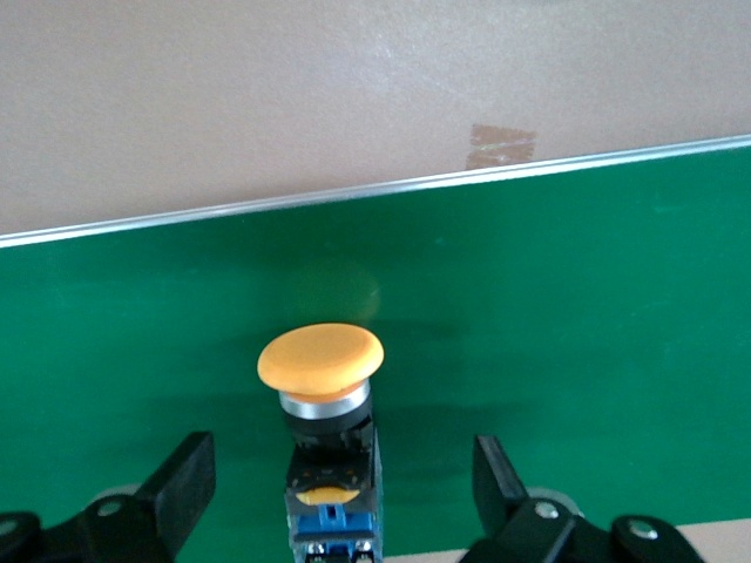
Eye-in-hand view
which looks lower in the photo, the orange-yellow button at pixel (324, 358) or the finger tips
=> the finger tips
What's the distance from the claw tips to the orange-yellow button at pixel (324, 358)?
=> 4.5 centimetres
